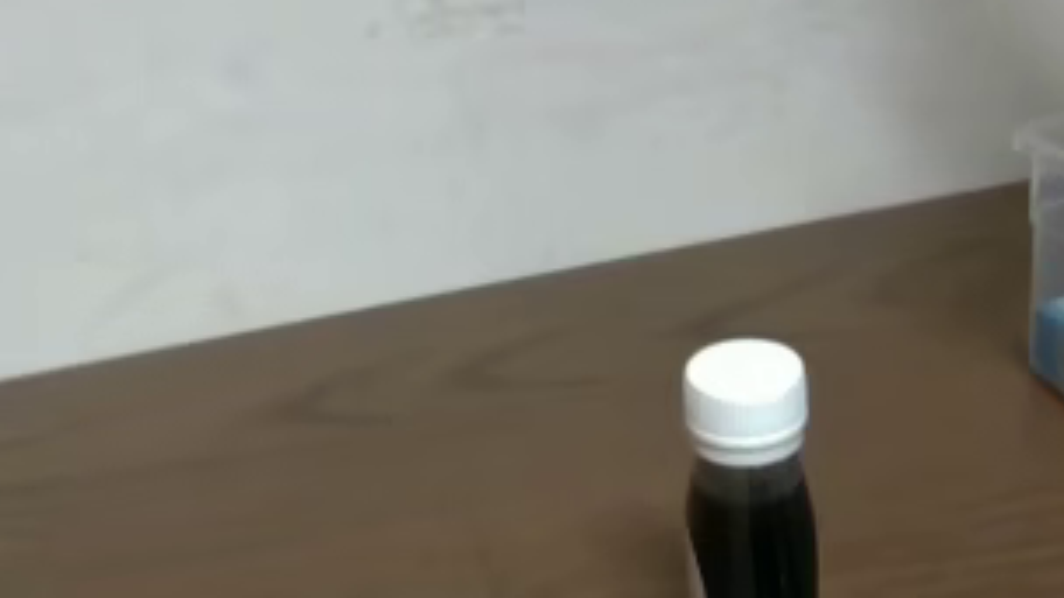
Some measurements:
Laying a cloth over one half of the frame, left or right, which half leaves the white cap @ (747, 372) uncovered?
Left
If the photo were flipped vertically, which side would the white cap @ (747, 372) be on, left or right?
Right
